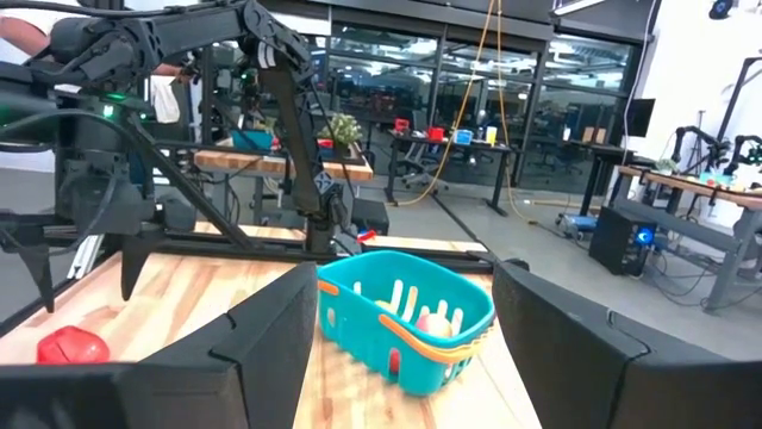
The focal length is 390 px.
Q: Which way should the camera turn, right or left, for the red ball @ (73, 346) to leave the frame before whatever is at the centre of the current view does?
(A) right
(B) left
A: A
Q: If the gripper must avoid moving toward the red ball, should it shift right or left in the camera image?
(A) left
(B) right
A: B
